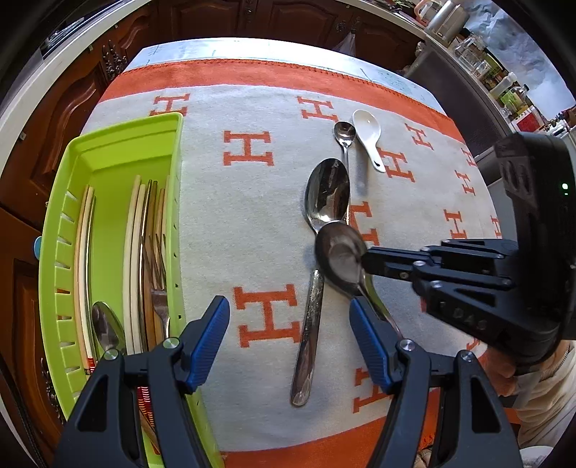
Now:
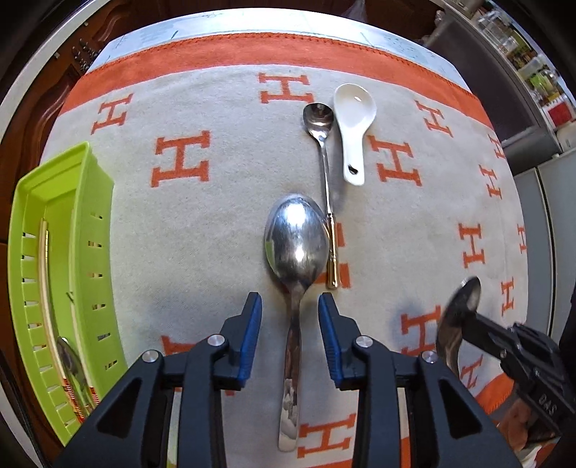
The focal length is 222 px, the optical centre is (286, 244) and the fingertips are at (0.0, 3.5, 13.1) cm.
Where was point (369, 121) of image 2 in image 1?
[377, 136]
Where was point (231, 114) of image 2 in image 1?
[283, 122]
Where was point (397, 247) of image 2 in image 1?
[404, 221]
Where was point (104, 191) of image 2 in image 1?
[180, 162]
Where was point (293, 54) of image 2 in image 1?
[318, 85]
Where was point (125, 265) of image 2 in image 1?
[197, 225]
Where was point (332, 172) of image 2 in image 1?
[356, 168]
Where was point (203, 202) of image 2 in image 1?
[272, 180]
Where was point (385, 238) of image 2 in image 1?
[395, 214]
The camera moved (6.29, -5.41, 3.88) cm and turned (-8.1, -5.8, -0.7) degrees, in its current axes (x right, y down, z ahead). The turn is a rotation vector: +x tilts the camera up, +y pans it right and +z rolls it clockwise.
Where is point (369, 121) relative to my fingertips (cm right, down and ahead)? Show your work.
Match in image 1: (377, 136)
Lens distortion: too large to triangulate
Depth by eye ≈ 15.7 cm
Right of the camera ≈ 7.0 cm
Down from the camera ≈ -10.4 cm
From the fingertips = (right, down, depth) − fingertips = (7.0, -10.4, 15.7) − (0.0, 3.5, 13.1) = (7.0, -13.9, 2.6) cm
Between the fingers? no
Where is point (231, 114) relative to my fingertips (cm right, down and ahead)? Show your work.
Match in image 1: (283, 122)
Lens distortion: too large to triangulate
Depth by eye ≈ 15.2 cm
Right of the camera ≈ -4.4 cm
Down from the camera ≈ -10.4 cm
From the fingertips = (right, down, depth) − fingertips = (-4.4, -10.4, 15.2) − (0.0, 3.5, 13.1) = (-4.4, -13.9, 2.1) cm
Between the fingers? no
